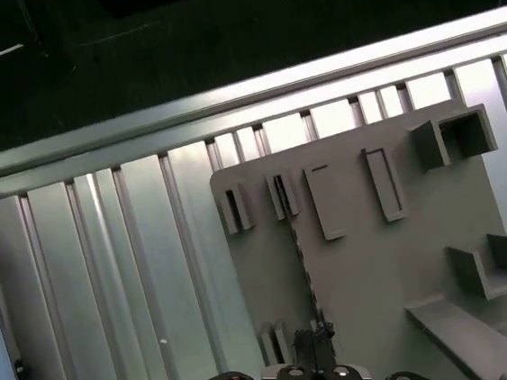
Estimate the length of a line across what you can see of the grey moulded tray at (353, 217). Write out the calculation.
Real span ~ 20.6 cm
Edges: (248, 308), (503, 230)
Span in pixels = sqrt((503 - 248)**2 + (308 - 230)**2) = 267 px
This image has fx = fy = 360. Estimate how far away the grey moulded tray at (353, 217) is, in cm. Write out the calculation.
Distance from the camera = focal length * real span / span in pixels = 360 * 20.6 / 267 = 27.8 cm
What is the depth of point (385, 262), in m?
0.274
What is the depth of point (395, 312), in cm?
27.4
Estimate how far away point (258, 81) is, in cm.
28.2
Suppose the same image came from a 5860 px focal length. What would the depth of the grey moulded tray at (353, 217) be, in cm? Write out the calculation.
Distance from the camera = focal length * real span / span in pixels = 5860 * 20.6 / 267 = 452.1 cm
